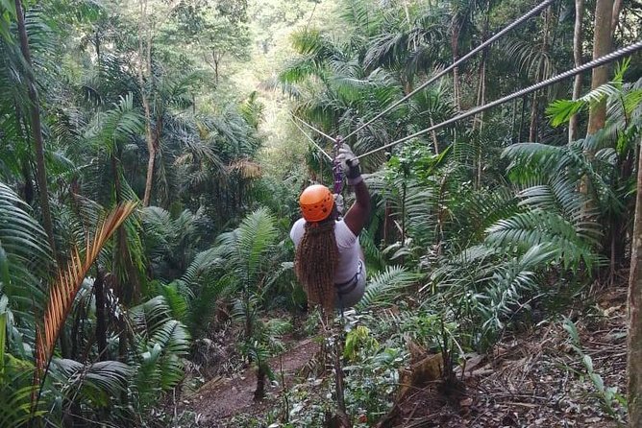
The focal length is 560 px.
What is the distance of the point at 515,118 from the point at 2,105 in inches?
356

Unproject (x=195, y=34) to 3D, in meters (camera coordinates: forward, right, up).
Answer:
(14.49, -3.27, 4.69)

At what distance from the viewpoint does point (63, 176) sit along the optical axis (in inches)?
243

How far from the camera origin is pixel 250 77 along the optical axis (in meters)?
22.8

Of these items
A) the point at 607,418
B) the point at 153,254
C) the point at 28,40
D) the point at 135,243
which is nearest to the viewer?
the point at 607,418

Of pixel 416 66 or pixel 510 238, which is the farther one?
pixel 416 66

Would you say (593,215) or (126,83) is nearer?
(593,215)

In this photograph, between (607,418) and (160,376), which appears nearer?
(607,418)

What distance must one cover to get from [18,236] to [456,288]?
10.6 feet

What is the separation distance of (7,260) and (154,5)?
12207 mm

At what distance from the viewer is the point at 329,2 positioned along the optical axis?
68.6 feet

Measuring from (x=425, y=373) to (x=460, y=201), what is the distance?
1.95m

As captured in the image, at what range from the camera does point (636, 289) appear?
2.53 metres

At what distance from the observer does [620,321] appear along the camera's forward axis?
4.39 m

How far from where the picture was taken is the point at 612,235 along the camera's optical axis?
16.5 ft

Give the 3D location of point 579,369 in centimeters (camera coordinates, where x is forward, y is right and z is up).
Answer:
(384, 178, -108)

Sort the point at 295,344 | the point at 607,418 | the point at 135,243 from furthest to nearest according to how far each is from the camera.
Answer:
the point at 295,344 → the point at 135,243 → the point at 607,418

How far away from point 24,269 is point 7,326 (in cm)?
43

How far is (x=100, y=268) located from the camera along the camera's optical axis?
4156 mm

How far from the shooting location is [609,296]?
191 inches

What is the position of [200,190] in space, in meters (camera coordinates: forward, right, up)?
(14.68, -3.18, 0.62)

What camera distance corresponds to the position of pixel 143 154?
45.4 feet

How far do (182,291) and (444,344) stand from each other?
563 centimetres
